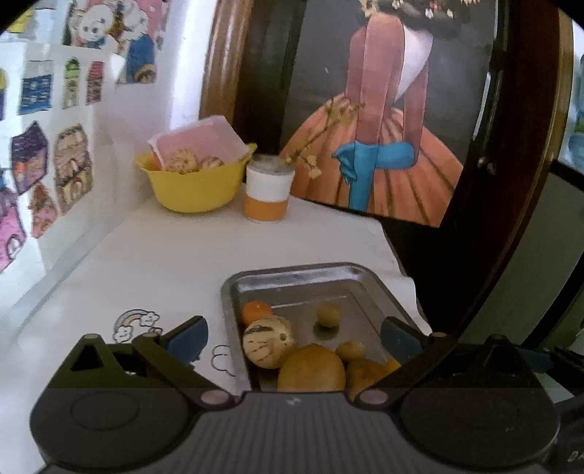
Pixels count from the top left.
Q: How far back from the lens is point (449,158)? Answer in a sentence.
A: Looking through the camera, point (449,158) is about 72.6 centimeters away.
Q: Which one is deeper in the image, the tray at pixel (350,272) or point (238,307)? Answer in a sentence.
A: Comparing how far point (238,307) and the tray at pixel (350,272) are from the camera, the farther is the tray at pixel (350,272).
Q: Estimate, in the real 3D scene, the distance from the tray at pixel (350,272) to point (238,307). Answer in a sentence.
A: The direct distance between the tray at pixel (350,272) and point (238,307) works out to 16.4 centimeters.
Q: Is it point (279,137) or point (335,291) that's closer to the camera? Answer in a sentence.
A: Between point (279,137) and point (335,291), the one that comes first in depth is point (335,291).
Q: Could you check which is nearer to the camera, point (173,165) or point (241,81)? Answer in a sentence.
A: Of the two, point (173,165) and point (241,81), the one nearest the camera is point (173,165).
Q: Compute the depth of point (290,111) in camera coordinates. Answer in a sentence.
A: The distance between the lens and point (290,111) is 68.5 centimeters.
